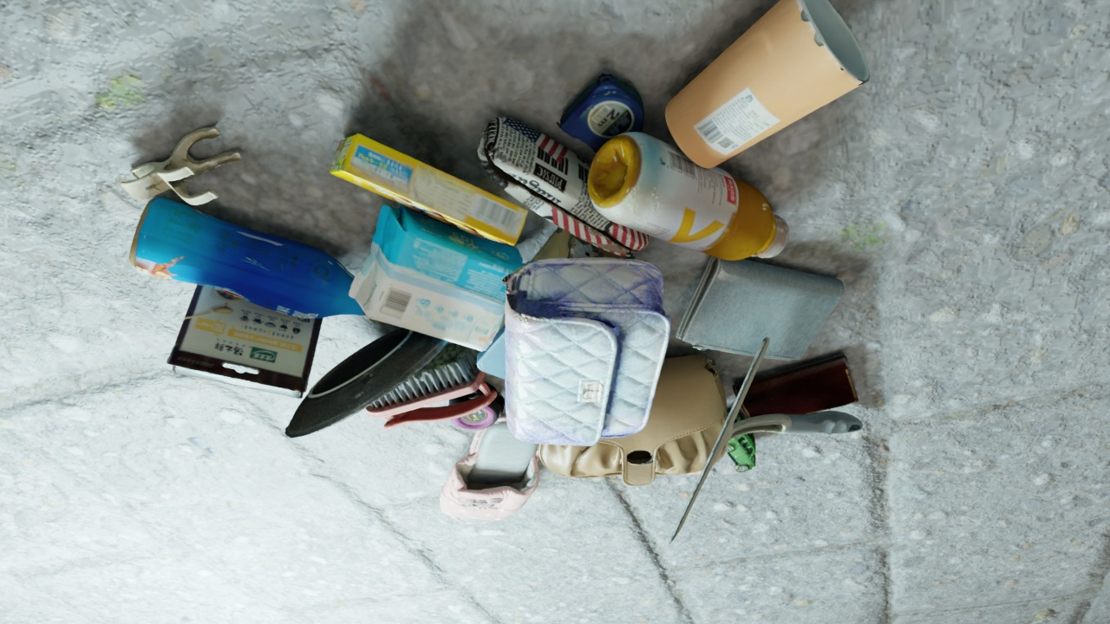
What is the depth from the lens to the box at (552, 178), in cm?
62.7
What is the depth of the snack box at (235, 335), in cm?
71.1
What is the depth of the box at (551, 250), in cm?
74.5
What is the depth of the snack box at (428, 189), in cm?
61.3
